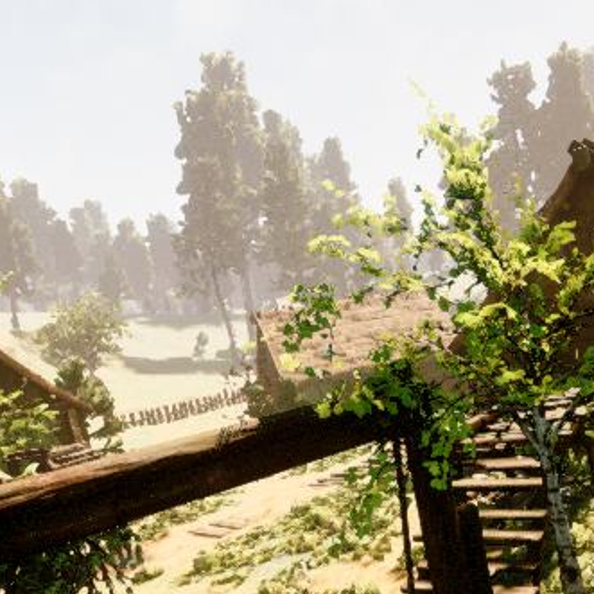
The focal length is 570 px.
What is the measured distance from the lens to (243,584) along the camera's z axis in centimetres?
1029

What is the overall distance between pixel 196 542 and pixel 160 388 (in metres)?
54.8

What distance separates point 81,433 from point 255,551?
46.3 feet

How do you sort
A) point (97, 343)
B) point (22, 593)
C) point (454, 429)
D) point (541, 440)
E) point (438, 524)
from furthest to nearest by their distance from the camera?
point (97, 343)
point (541, 440)
point (438, 524)
point (454, 429)
point (22, 593)

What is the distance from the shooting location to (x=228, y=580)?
1054 centimetres

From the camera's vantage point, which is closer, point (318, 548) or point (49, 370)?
point (318, 548)

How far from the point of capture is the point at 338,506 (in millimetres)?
13335

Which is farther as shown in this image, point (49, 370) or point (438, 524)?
point (49, 370)

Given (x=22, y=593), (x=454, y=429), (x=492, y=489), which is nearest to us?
(x=22, y=593)

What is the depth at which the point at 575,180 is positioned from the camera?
47.3ft

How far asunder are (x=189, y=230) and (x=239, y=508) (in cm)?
7137

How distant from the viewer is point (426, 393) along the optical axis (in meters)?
4.80

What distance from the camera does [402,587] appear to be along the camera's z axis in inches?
268

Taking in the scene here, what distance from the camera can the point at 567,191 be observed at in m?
14.5

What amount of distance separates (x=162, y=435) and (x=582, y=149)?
34.2 m

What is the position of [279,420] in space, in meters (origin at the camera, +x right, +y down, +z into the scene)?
(-0.11, 0.92, 4.20)

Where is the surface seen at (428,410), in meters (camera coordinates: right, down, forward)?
(1.15, 0.99, 4.79)

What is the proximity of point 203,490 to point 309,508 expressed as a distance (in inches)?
418

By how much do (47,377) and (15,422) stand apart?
2141 inches

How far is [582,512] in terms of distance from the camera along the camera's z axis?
8.01 meters

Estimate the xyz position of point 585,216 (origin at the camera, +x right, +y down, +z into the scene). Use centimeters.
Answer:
(781, -217, 1473)

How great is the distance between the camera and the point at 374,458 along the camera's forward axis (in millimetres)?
18835

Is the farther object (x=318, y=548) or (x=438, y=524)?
(x=318, y=548)
